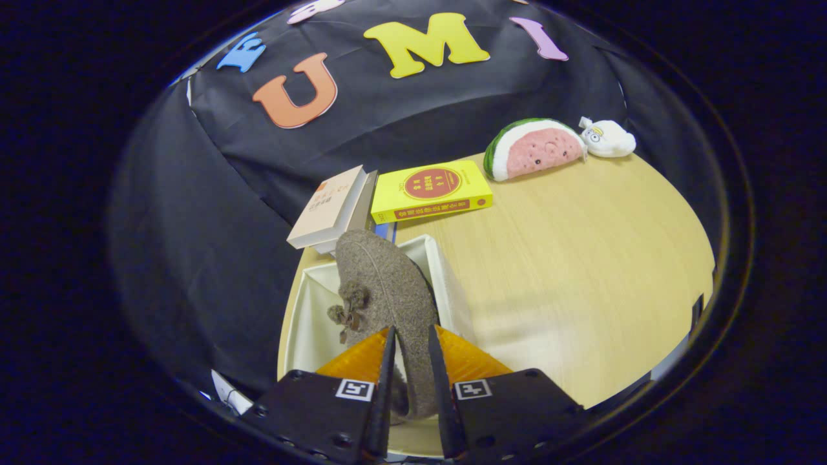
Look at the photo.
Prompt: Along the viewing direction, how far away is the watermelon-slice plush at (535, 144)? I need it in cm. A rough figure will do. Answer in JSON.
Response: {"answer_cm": 39}

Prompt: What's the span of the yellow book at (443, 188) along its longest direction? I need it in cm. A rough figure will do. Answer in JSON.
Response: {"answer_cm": 27}

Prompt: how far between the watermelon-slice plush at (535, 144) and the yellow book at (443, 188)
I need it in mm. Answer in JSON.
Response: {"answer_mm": 262}

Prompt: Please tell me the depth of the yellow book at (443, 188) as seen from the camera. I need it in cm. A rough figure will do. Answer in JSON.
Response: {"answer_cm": 46}

